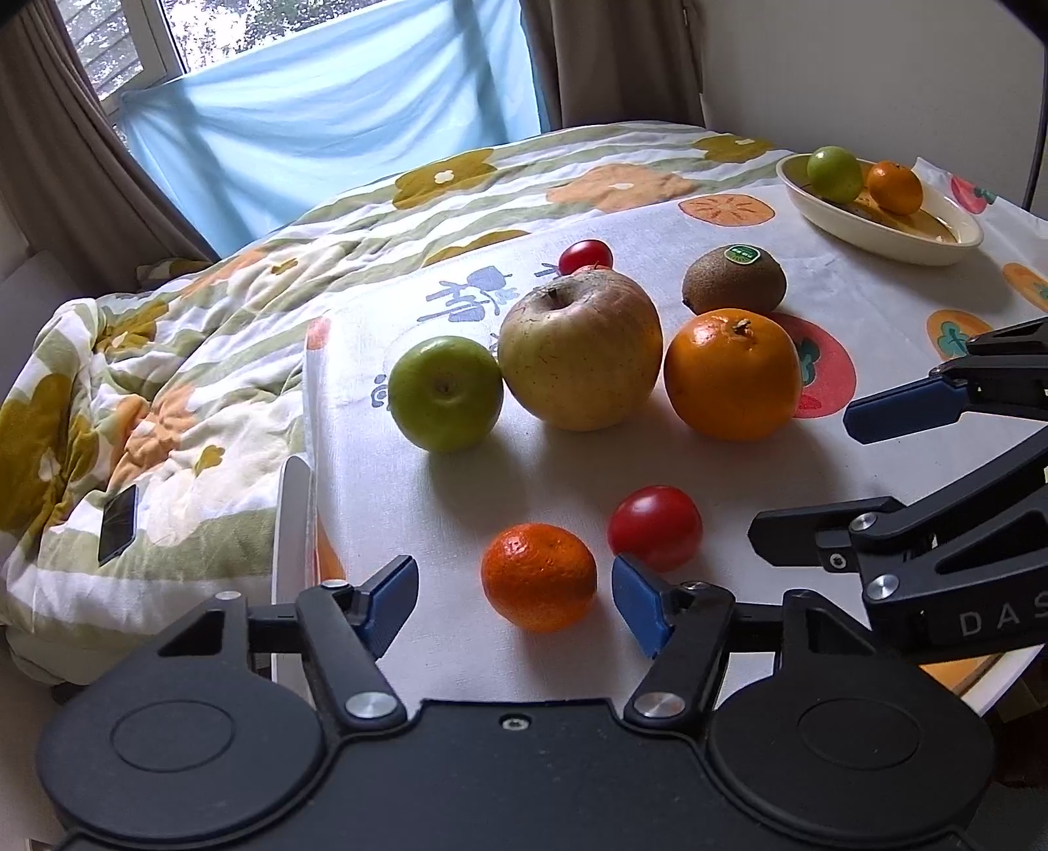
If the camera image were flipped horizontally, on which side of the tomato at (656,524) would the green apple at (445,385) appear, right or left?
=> right
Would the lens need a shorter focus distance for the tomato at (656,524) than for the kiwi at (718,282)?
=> yes
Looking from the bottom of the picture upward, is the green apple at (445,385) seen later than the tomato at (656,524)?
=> yes
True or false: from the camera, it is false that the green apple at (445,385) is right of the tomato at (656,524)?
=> true
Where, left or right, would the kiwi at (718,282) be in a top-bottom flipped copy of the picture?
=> right
